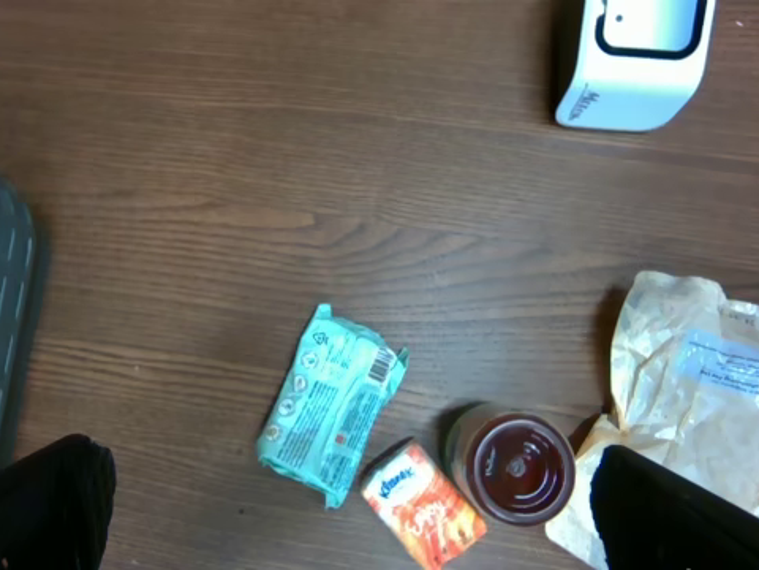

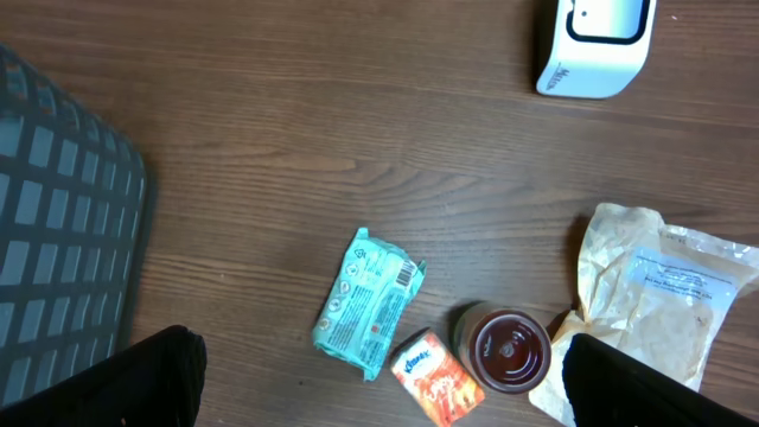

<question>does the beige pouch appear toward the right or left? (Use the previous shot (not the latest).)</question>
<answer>Right</answer>
